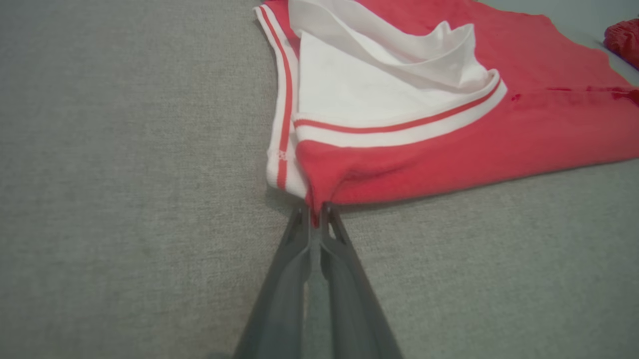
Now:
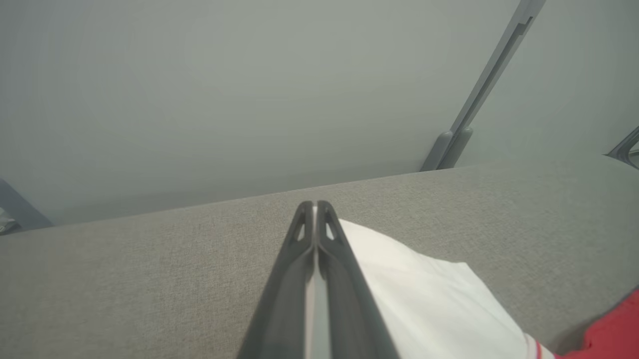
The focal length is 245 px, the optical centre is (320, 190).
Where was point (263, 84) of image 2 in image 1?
out of view
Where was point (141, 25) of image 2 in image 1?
out of view
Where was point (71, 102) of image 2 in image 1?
out of view
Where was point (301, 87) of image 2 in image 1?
out of view
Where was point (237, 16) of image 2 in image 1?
out of view
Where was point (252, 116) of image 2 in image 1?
out of view
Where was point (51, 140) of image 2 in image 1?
out of view
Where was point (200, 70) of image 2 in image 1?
out of view
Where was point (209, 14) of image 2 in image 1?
out of view
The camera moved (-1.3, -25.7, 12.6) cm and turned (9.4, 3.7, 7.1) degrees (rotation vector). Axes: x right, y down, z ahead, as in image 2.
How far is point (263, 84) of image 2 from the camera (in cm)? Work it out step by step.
Same point in image 1: out of view, so can't triangulate
Estimated depth ≈ 33.5 cm
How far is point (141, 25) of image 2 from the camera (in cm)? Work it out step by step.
Same point in image 1: out of view, so can't triangulate
Estimated depth ≈ 25.0 cm
